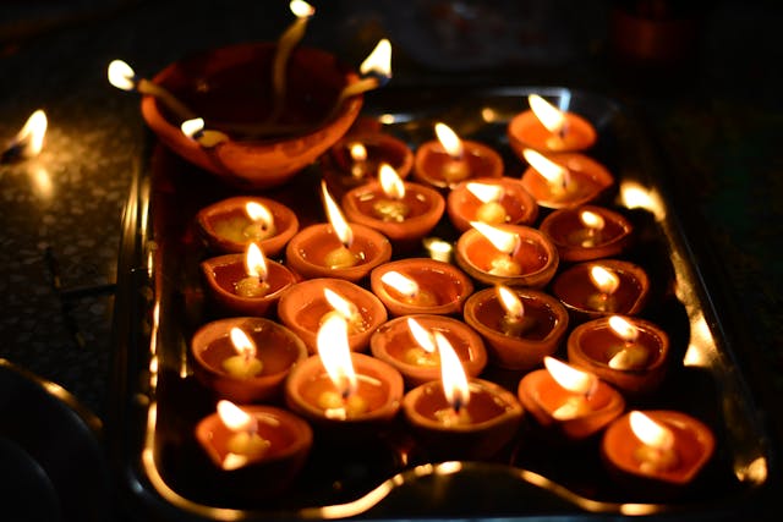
the spot at column 475, row 161-the spot at column 426, row 444 closer to camera	spot at column 426, row 444
the clay oil lamp at column 460, row 412 distance to camera (meters)	0.757
direct distance the spot at column 475, row 161–the clay oil lamp at column 460, row 412 (meters)	0.260
distance camera to the spot at column 269, row 172 (meters)	0.914
the spot at column 423, row 393 camera range (meters)	0.775
range the spot at column 423, row 393 to the spot at column 426, row 444 (meters)	0.032
